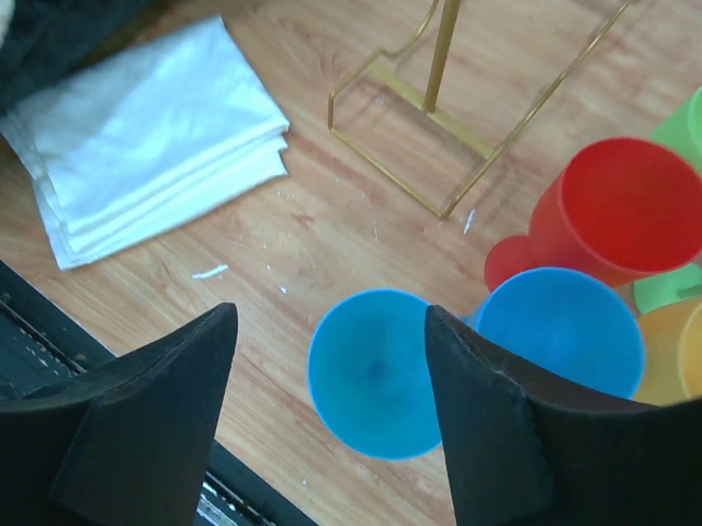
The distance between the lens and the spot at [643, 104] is 43.4 cm.
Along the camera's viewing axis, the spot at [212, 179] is 40.7 cm out.
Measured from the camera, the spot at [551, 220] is 24.9 cm away.
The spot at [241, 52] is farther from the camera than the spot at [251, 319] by 7.1 cm.
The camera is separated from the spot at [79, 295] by 39.5 cm.
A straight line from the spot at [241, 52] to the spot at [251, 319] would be 28.9 cm long.
